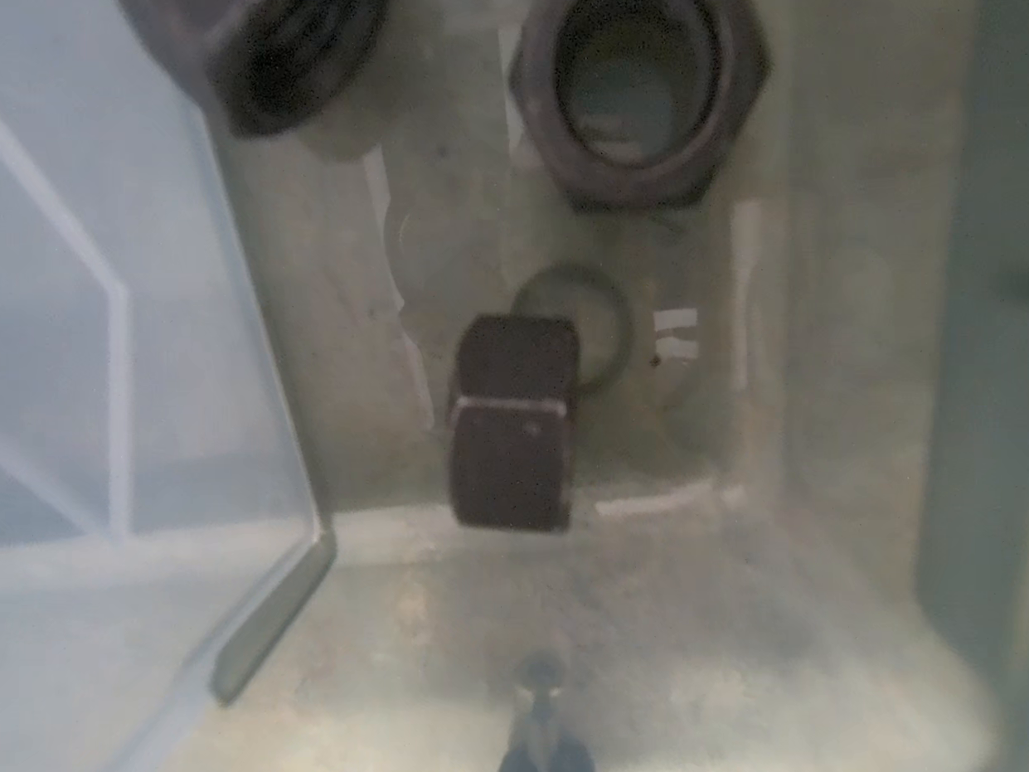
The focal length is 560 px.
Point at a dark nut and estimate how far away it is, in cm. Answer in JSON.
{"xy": [253, 8], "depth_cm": 4.4}
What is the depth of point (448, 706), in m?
0.095
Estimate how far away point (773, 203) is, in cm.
6.5
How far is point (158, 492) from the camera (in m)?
0.084
